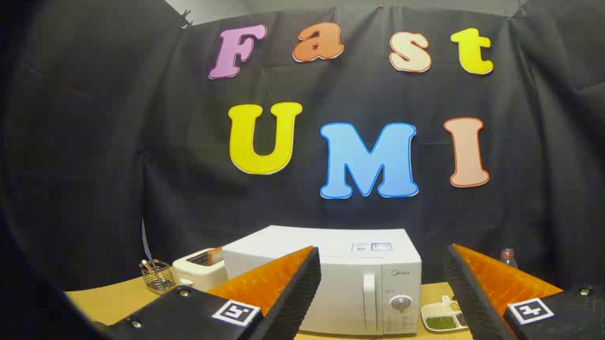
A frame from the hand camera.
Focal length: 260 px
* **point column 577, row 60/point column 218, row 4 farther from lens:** Point column 218, row 4.
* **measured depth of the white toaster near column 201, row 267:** 56.0cm.
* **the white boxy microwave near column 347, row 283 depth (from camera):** 43.1cm.
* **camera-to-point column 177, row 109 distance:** 110.4cm.
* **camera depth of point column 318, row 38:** 102.6cm.
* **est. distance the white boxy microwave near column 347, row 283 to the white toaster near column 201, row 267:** 35.6cm.
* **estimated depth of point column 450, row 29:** 86.5cm.
